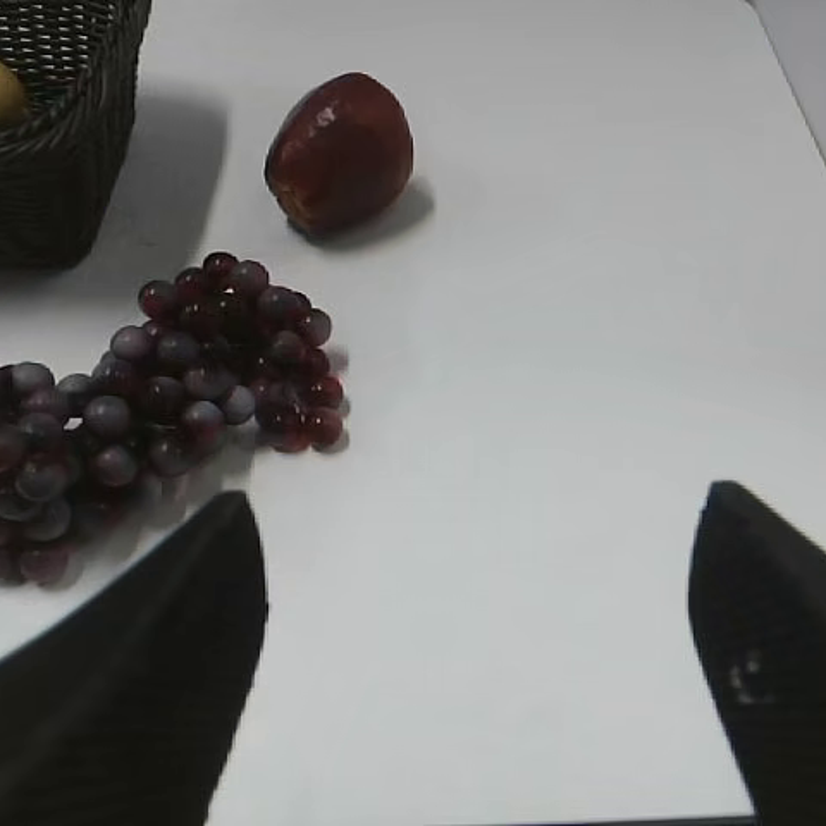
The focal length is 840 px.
Distance from the claw tips to the basket at 24,188 is estimated at 14.5 inches.
